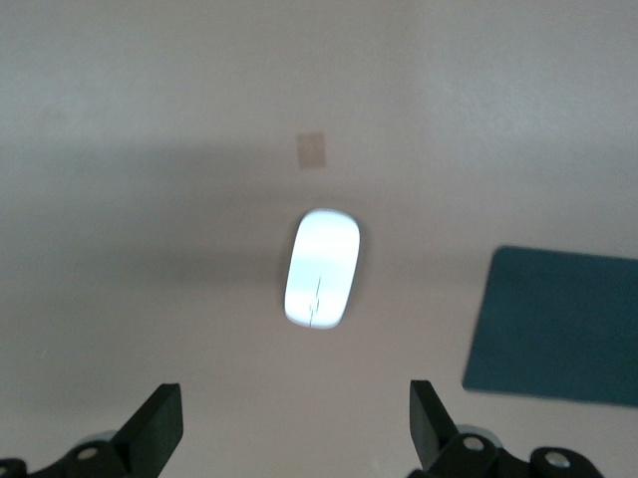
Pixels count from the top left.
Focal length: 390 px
> Which is more close to camera, the spot at (210, 348) or the spot at (82, 126)? Format: JSON
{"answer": "spot at (82, 126)"}
> whether the spot at (183, 42) is farther from the viewer than the spot at (301, 409)
Format: JSON
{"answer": false}
> Tell me the distance between the camera and the spot at (318, 260). Measure in centimeters. Format: JSON
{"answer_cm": 35.5}
> is the spot at (609, 206) further away than 60 cm from cam
Format: JSON
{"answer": false}
> Work out how far the spot at (119, 262) is from the camera's viewpoint. Measure in centimeters. Format: JSON
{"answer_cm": 37.0}
> Judging from the image, how far is the spot at (301, 409) from the spot at (82, 126)? Measure in centimeters. Format: JSON
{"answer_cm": 34.7}
> how far apart the spot at (210, 348) and the spot at (318, 260)
Measure in centimeters. Format: JSON
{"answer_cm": 14.9}
> Distance of the spot at (183, 42) relative to the spot at (119, 262)? Measure in centimeters. Format: JSON
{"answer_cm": 20.9}
